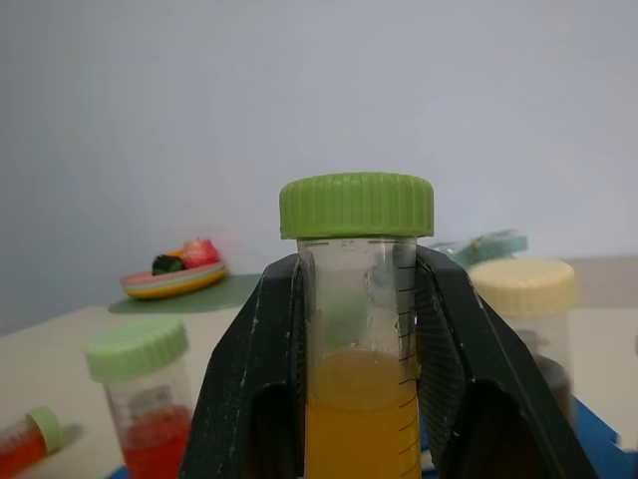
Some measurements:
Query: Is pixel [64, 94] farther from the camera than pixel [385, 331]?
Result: Yes.
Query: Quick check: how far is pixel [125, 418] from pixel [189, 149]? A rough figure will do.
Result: 0.73 m.
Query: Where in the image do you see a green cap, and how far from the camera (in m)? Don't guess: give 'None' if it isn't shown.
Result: [357, 208], 0.08 m
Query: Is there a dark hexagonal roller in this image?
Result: No.
